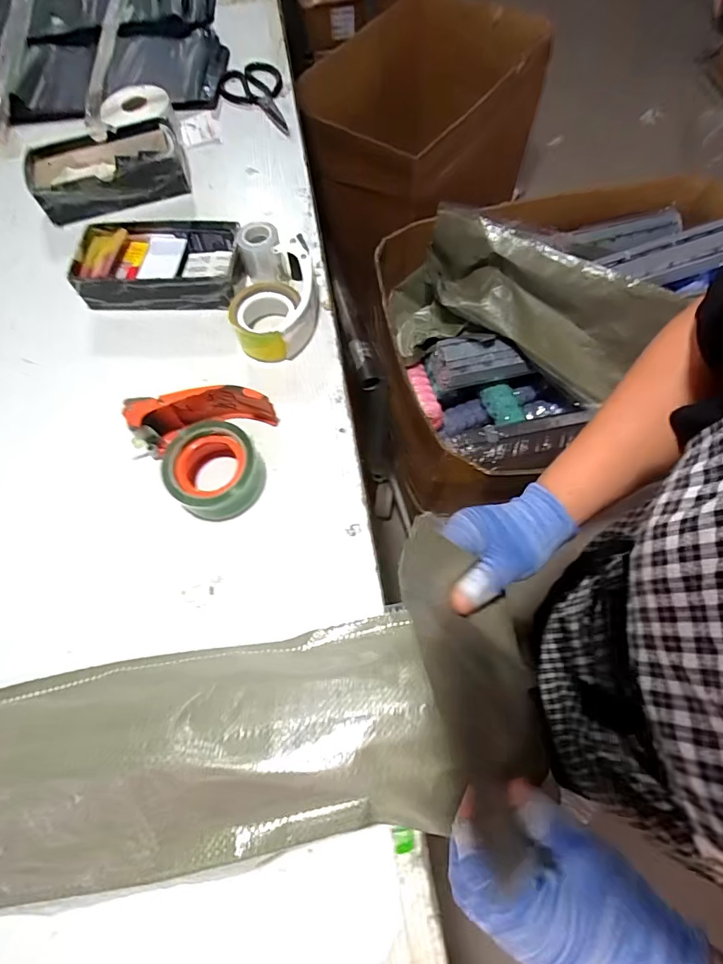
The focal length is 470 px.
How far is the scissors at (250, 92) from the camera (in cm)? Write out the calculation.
Opposite edges: (218, 87), (288, 128)
Actual size across the view ≈ 14.2 cm
Size in pixels = √((288 − 218)² + (128 − 87)²) = 81 px
Distance from the camera = focal length × actual size / size in pixels = 470 × 14.2 / 81 = 82.4 cm
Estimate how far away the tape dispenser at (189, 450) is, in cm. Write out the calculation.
Opposite edges: (124, 419), (278, 419)
Actual size across the view ≈ 16.9 cm
Size in pixels = 278 − 124 = 154 px
Distance from the camera = focal length × actual size / size in pixels = 470 × 16.9 / 154 = 51.6 cm
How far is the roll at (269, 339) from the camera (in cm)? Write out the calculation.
Opposite edges: (263, 282), (263, 362)
Actual size across the view ≈ 10.1 cm
Size in pixels = 362 − 282 = 80 px
Distance from the camera = focal length × actual size / size in pixels = 470 × 10.1 / 80 = 59.3 cm
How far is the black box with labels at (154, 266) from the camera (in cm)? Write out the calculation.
Opposite edges: (68, 268), (240, 267)
Actual size across the view ≈ 23.2 cm
Size in pixels = √((240 − 68)² + (268 − 267)²) = 172 px
Distance from the camera = focal length × actual size / size in pixels = 470 × 23.2 / 172 = 63.4 cm
